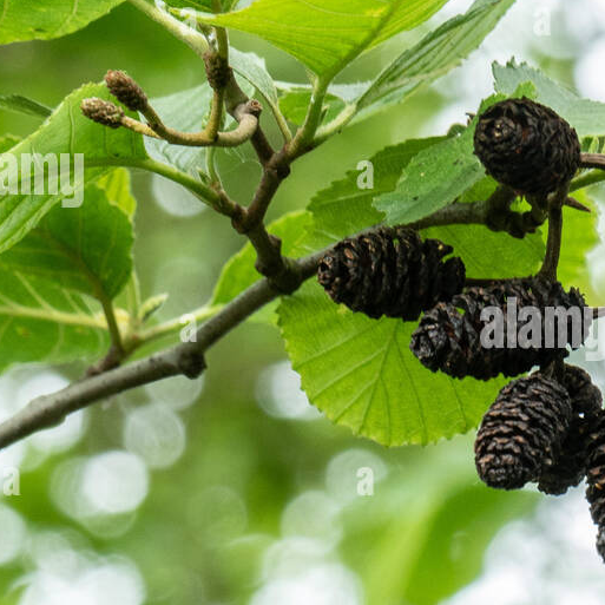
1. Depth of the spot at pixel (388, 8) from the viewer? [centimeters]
roughly 19.6 centimeters
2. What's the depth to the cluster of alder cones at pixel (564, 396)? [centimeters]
roughly 19.8 centimeters
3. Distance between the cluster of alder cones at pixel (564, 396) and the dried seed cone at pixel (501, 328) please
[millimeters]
roughly 9 millimeters
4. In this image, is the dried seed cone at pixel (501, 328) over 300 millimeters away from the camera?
no
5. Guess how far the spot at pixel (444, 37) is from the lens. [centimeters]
roughly 20.7 centimeters
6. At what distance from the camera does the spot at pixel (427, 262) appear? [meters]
roughly 0.204 meters
